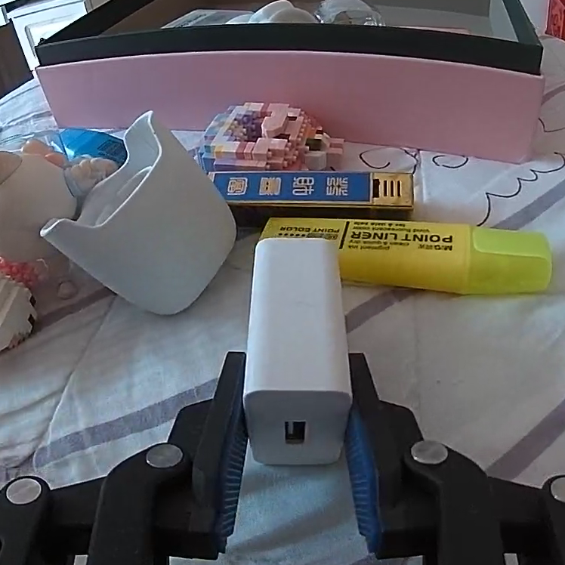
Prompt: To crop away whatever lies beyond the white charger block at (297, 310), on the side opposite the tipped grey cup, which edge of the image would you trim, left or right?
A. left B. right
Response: B. right

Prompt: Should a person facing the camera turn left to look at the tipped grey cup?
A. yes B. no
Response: B. no

